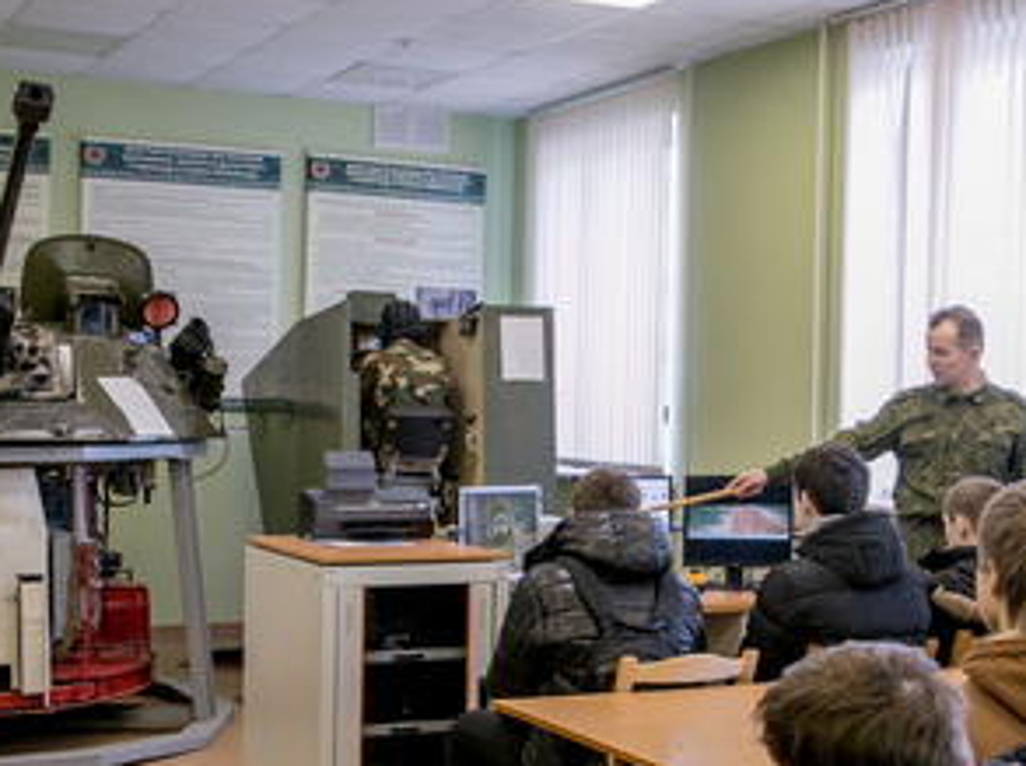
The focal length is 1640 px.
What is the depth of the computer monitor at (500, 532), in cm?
590.2
